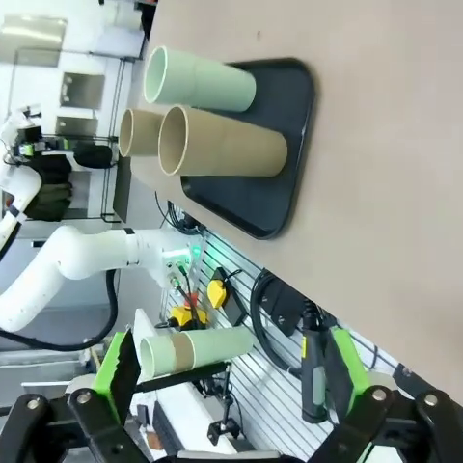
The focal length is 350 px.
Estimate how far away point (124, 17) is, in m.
3.548
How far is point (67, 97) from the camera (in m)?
3.618
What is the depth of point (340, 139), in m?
0.387
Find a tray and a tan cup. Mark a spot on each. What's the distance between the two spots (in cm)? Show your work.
Tray: pixel (255, 203), depth ≈ 53.2 cm
Tan cup: pixel (202, 142), depth ≈ 38.2 cm
Offset in the image plane ≈ 9.0 cm
Depth offset = 53.2 − 38.2 = 15.0 cm
Straight-line distance = √(offset in the image plane² + depth offset²) = √(9.0² + 15.0²) = 17.5 cm
